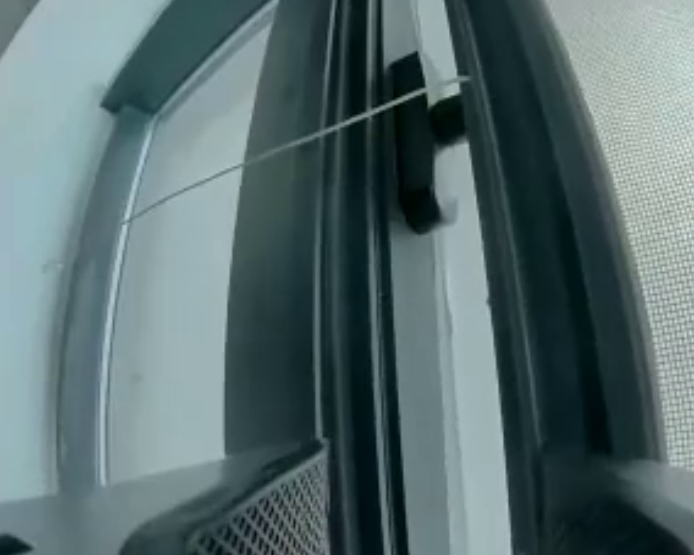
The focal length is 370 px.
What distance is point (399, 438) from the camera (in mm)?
146

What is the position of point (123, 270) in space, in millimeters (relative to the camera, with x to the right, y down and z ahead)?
(-431, -12, 683)

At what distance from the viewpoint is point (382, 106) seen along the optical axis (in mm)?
189

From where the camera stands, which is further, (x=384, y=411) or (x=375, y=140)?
(x=375, y=140)

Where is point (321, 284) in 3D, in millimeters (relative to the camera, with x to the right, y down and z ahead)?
(-11, 3, 155)

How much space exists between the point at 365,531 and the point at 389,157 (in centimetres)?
17.5

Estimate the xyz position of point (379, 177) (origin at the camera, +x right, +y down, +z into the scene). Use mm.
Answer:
(15, -50, 178)

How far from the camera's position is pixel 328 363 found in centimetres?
15.0

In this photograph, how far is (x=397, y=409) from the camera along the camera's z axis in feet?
0.481

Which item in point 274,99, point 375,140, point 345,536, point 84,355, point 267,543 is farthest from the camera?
point 84,355

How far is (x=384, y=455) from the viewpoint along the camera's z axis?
14.4 centimetres

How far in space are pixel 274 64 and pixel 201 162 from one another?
1.244 ft

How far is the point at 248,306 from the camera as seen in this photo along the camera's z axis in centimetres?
18.4

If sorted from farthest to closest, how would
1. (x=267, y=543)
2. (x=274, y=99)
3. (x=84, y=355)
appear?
(x=84, y=355)
(x=274, y=99)
(x=267, y=543)

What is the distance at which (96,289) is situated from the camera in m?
0.639

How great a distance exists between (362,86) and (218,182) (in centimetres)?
39.5

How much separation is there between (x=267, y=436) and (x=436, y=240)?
0.419ft

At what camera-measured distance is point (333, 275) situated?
6.16 inches

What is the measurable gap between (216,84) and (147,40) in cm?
16.1

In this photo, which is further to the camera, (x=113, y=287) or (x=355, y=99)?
(x=113, y=287)

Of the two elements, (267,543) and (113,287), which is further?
(113,287)

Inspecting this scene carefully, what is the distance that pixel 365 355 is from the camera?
0.149m

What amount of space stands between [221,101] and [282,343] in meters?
0.560
